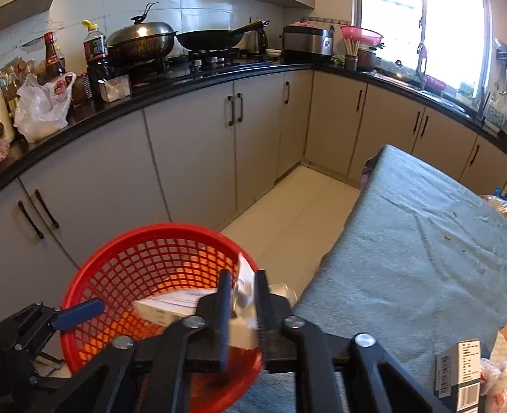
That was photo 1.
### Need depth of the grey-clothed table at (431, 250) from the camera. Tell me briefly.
Roughly 9.1in.

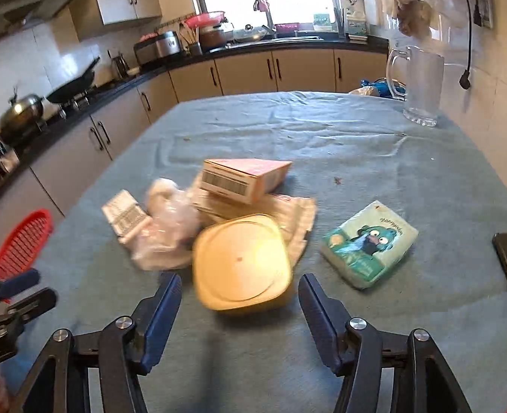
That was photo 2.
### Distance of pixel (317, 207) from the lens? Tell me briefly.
The camera is 8.8in from pixel (317, 207).

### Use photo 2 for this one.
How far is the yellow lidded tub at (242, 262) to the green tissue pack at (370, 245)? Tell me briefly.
3.9in

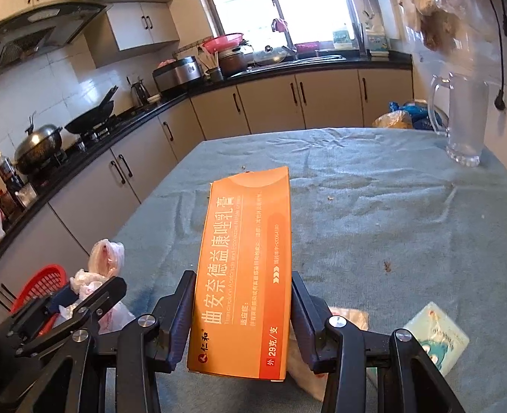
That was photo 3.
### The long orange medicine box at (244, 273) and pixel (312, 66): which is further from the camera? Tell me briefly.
Looks like pixel (312, 66).

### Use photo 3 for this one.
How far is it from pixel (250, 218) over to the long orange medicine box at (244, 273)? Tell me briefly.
The distance is about 1.1in.

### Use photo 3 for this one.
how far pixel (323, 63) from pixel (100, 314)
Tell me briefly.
About 54.4in apart.

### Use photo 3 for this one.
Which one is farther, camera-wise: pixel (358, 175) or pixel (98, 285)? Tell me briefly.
The farther one is pixel (358, 175).

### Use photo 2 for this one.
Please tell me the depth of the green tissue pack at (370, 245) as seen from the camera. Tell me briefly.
The green tissue pack at (370, 245) sits about 6.3in away.

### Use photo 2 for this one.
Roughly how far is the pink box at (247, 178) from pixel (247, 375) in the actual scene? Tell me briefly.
It's about 5.3in.

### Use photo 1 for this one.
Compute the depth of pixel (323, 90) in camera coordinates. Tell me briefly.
Approximately 50.7in.

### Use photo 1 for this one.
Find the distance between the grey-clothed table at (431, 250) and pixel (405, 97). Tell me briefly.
approx 46.9in

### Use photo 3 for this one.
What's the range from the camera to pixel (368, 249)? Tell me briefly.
Maybe 8.3in.

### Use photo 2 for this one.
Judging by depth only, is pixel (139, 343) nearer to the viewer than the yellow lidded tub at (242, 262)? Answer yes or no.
Yes.

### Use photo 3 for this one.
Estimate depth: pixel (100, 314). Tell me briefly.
It's roughly 4.7in from the lens.

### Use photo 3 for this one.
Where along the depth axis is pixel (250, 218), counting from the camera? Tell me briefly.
I'd estimate 4.5in.

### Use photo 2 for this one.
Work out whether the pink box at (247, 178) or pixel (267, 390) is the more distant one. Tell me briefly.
That's the pink box at (247, 178).

